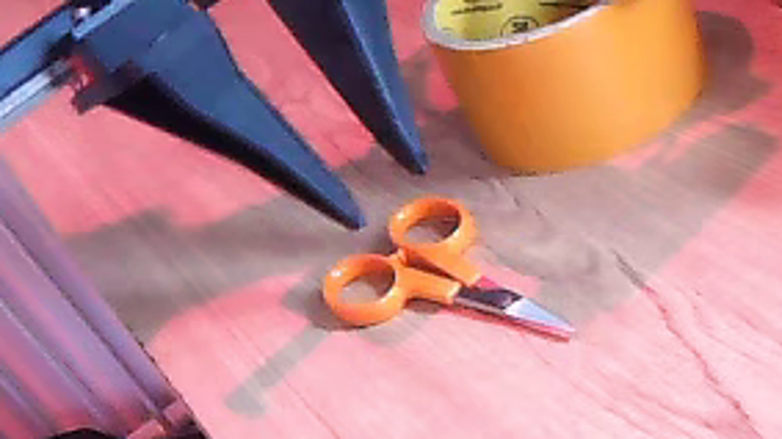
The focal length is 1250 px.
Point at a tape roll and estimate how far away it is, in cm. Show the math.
Position in the image: (570, 67)
Edges: (455, 88), (691, 9)
Span in the image = √((691 - 455)² + (88 - 9)²) = 249 px
Actual span ≈ 7.9 cm
Depth = focal length × actual span / span in the image = 1250 × 7.9 / 249 = 39.7 cm
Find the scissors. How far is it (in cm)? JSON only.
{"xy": [429, 269], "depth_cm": 38.9}
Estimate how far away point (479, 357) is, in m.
0.353
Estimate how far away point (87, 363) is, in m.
1.283
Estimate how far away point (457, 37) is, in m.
0.426
